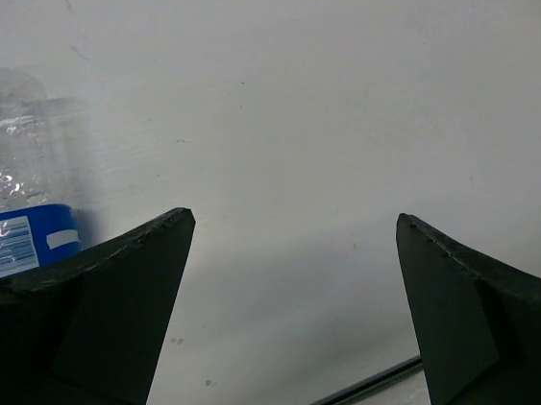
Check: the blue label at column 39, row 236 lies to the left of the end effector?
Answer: Yes.
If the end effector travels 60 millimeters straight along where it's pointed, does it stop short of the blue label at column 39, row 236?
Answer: No.
